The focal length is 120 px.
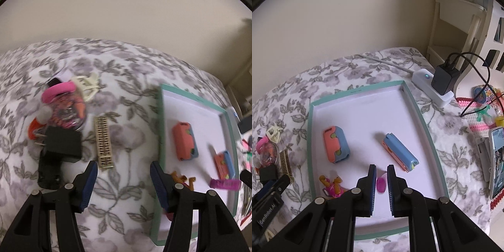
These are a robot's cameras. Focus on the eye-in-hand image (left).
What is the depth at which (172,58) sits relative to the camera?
1.165ft

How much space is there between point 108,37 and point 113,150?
0.388m

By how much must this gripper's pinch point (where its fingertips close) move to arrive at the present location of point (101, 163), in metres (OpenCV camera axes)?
(-0.030, 0.008, 0.024)

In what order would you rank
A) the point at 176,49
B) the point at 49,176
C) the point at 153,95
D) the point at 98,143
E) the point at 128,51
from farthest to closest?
the point at 176,49 → the point at 128,51 → the point at 153,95 → the point at 98,143 → the point at 49,176

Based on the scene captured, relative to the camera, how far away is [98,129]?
6.86 inches

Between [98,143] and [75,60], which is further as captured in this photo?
[75,60]

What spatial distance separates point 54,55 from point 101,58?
0.520 feet

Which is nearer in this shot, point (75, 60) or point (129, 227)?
point (129, 227)

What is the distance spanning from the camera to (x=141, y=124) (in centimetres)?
20.9

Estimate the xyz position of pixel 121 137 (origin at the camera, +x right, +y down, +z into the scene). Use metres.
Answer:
(-0.007, 0.019, 0.191)

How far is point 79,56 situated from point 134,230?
398 mm

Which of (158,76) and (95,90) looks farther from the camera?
(158,76)

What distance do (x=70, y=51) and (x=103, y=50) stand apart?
0.101 m

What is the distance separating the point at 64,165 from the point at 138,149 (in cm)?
12.0

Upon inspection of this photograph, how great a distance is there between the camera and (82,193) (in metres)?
0.065

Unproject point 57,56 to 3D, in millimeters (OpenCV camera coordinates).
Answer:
(-198, -210, 264)

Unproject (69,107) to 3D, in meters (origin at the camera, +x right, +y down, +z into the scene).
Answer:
(-0.088, -0.029, 0.169)

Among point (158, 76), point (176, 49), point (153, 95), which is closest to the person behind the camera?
point (153, 95)

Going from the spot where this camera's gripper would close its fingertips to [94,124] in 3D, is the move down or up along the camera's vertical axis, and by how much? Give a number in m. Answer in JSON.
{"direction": "up", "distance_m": 0.046}

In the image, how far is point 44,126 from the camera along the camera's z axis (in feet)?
0.465

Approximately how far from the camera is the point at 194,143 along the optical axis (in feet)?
0.617

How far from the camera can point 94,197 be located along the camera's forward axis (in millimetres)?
143

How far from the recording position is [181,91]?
0.236m

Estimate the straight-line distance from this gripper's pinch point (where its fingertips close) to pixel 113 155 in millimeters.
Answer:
50

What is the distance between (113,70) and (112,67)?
13 millimetres

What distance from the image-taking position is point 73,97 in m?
0.174

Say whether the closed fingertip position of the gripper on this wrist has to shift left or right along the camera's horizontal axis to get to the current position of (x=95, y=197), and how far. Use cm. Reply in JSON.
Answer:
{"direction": "left", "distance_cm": 4.0}
